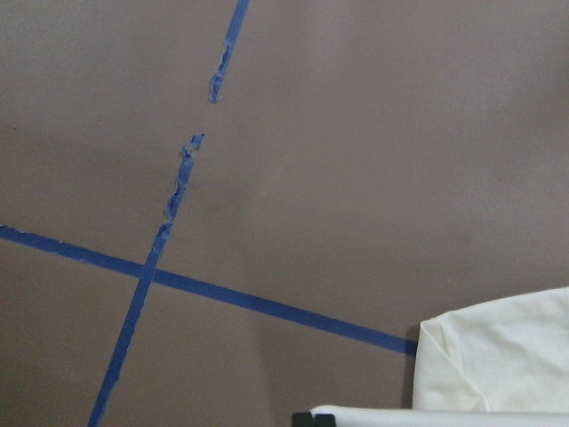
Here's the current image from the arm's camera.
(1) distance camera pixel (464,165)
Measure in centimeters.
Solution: 33.3 cm
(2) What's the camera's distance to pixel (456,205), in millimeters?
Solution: 325 mm
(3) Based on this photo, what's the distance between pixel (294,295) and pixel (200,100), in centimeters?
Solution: 17.6 cm
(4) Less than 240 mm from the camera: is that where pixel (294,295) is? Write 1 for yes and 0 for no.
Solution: 0
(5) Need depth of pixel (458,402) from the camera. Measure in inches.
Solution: 11.1 in
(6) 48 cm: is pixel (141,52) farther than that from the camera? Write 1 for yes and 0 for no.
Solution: 0
